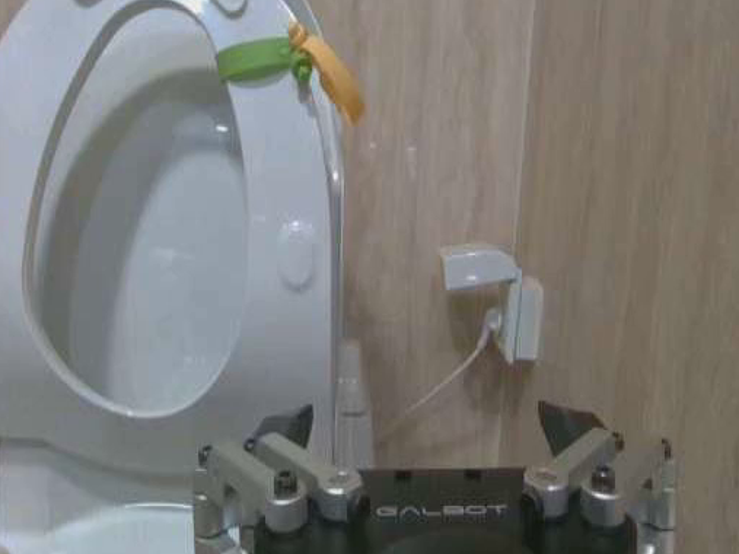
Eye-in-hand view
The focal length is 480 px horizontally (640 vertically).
Between the small white wall fitting at pixel (526, 320) and pixel (682, 126), the object deeper in the scene is the small white wall fitting at pixel (526, 320).
From the lens, the lid at pixel (296, 152) is about 45 centimetres away.
From where the picture was taken, pixel (131, 180) is about 54 centimetres away.
Of pixel (244, 368) and pixel (169, 225), the shallower in depth is pixel (244, 368).
The range from the camera to pixel (75, 289) is 51 centimetres.
From the camera's viewpoint, the closer of pixel (149, 534) and pixel (222, 8) is pixel (222, 8).
From the lid at pixel (296, 152) to the small white wall fitting at pixel (526, 320) it is 43 centimetres.
The Euclidean distance from pixel (169, 225) to pixel (131, 180) measures 5 centimetres.
